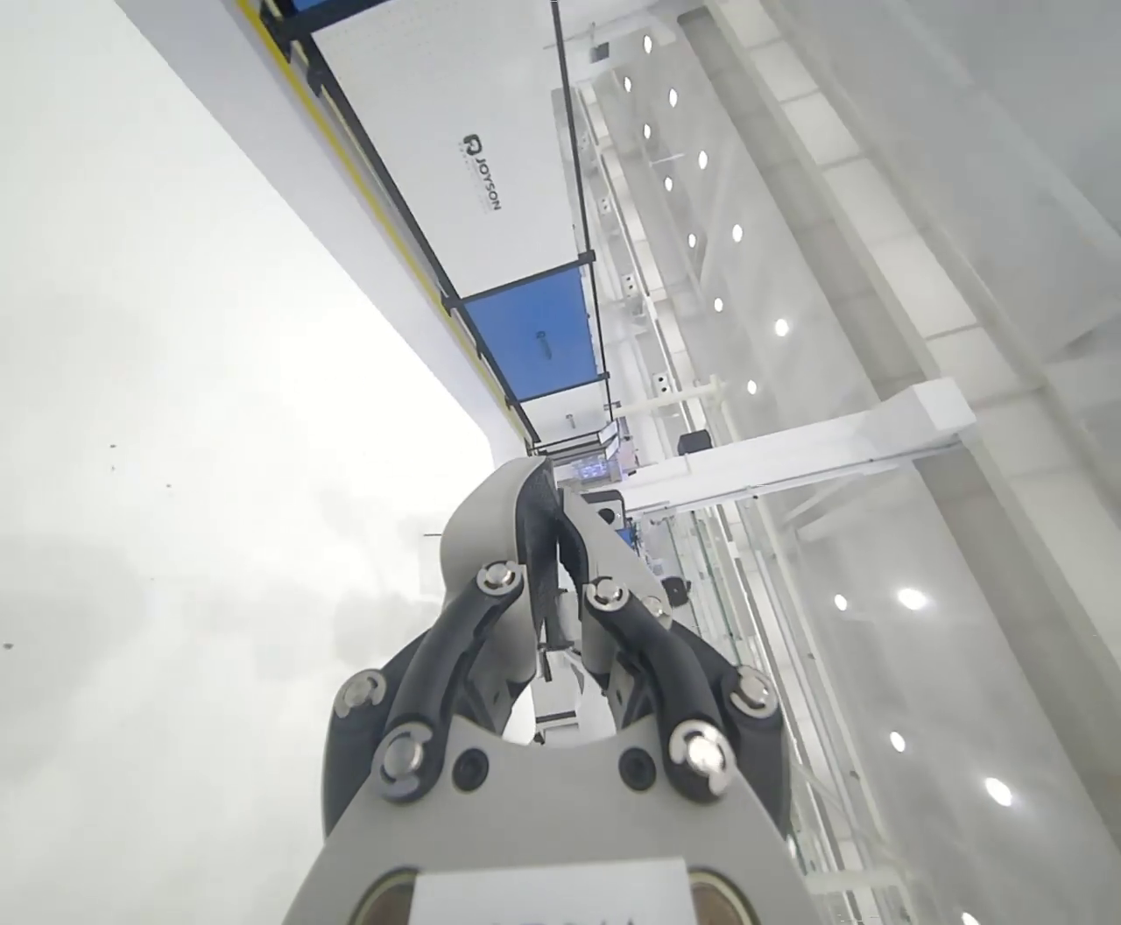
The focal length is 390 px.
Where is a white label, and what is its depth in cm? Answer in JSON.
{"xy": [620, 891], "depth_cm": 4.7}
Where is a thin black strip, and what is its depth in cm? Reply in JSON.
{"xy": [585, 258], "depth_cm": 184.2}
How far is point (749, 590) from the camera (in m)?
4.249
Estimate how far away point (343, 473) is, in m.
0.357
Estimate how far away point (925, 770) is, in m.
2.898
